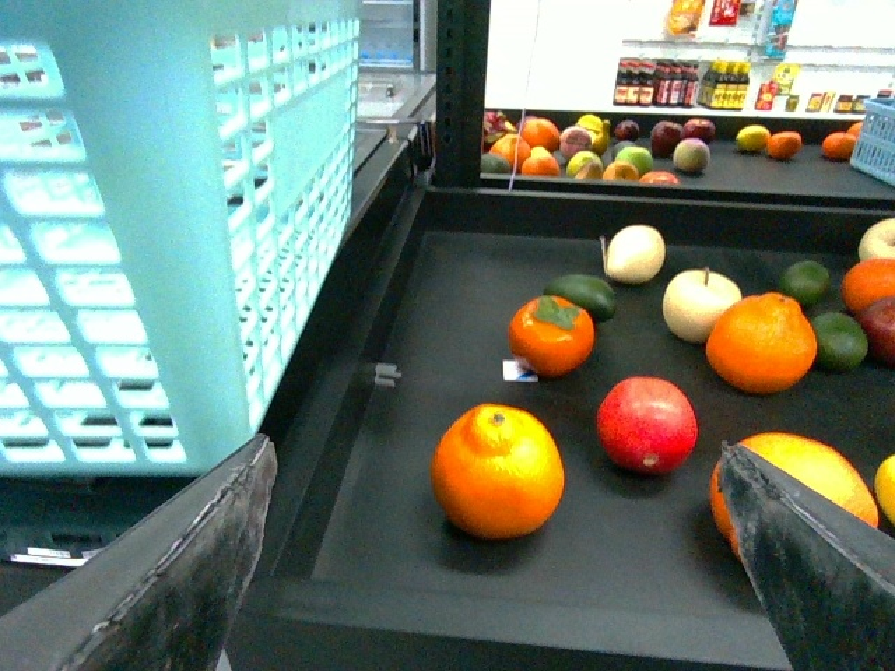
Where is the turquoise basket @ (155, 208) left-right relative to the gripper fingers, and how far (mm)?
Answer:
Left 99 mm.
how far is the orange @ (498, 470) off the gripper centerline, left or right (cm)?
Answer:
Right 2.8 cm.
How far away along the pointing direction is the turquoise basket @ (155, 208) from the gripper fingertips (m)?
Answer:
About 0.093 m.
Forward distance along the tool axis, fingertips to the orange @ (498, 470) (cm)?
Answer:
About 21.9 cm.
